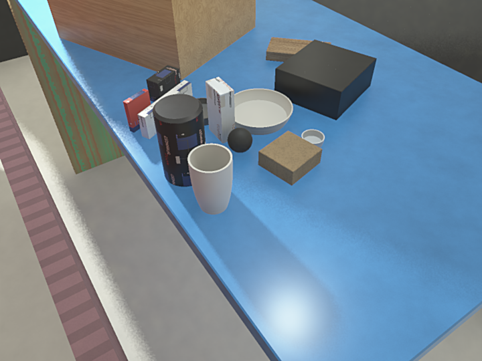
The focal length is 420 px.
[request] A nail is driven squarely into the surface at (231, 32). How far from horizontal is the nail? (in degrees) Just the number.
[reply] 0
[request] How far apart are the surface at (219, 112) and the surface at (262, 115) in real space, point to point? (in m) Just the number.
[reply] 0.11
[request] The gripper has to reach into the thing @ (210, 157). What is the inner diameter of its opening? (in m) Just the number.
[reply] 0.05
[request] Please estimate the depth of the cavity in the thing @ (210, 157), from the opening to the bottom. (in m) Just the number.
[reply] 0.08
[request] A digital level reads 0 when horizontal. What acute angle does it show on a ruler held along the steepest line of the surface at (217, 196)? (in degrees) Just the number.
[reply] 85
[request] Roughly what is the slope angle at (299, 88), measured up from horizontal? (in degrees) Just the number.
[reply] 90
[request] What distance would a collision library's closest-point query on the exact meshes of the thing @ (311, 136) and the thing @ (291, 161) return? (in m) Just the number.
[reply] 0.01
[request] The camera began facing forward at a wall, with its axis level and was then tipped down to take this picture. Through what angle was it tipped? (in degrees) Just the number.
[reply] 44
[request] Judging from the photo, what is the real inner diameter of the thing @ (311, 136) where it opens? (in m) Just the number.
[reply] 0.03
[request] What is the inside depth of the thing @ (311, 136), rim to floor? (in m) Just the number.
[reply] 0.01
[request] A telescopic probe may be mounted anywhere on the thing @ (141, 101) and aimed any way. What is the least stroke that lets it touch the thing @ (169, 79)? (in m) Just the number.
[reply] 0.04
